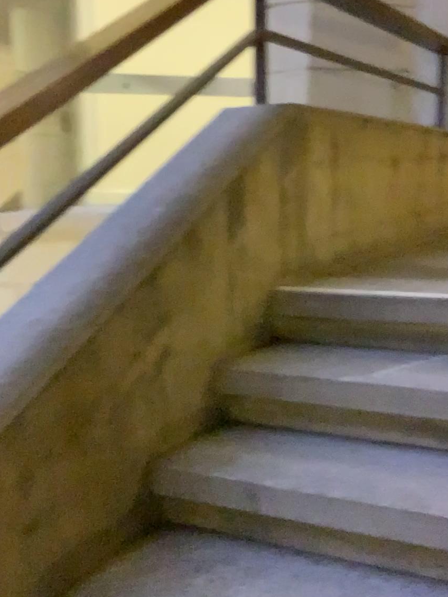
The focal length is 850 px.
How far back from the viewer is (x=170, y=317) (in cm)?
194

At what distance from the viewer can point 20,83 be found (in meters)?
1.69

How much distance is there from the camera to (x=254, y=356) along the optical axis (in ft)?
7.19

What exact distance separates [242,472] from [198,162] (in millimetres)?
877

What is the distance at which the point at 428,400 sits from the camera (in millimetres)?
1884

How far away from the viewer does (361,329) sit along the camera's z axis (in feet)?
7.50

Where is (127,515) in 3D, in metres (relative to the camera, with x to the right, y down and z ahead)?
(-0.21, 0.47, 1.81)

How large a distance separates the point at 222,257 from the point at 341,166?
0.86m

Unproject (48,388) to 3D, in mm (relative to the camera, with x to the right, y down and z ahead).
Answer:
(-327, 167, 1571)

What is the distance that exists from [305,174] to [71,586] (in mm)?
1434

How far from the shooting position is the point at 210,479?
1819 mm

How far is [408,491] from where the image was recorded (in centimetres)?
166

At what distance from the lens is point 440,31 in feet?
14.4

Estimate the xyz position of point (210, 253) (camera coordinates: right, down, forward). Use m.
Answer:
(-0.03, -0.11, 2.09)

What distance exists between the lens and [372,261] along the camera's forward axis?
310cm
